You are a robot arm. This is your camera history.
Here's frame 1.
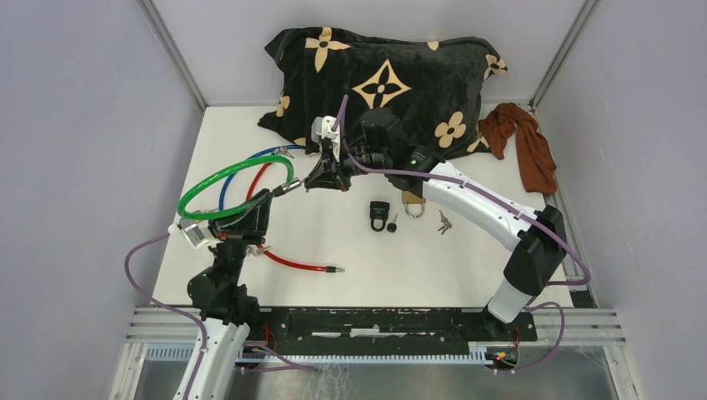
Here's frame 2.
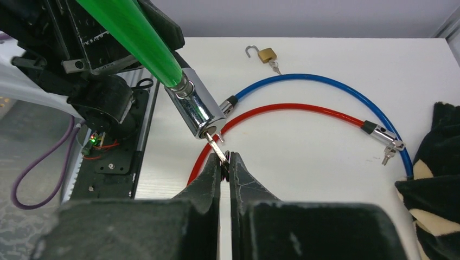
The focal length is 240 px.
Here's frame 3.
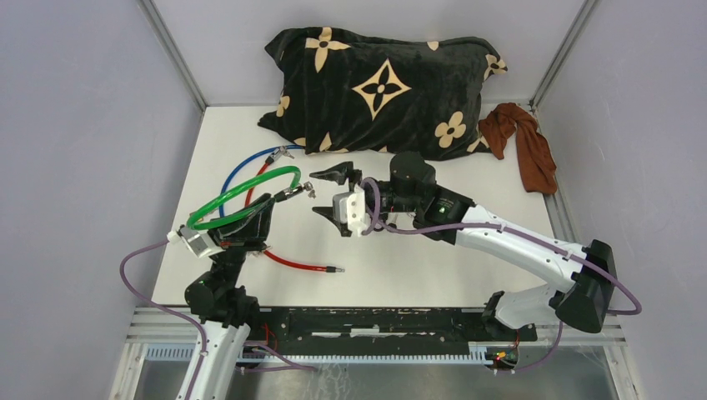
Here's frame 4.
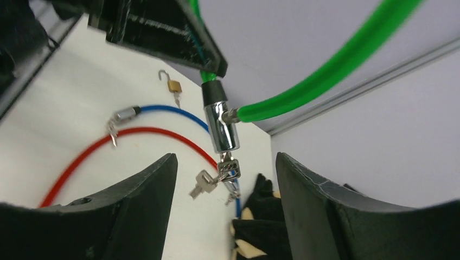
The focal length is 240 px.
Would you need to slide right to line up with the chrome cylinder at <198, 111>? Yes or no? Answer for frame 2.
no
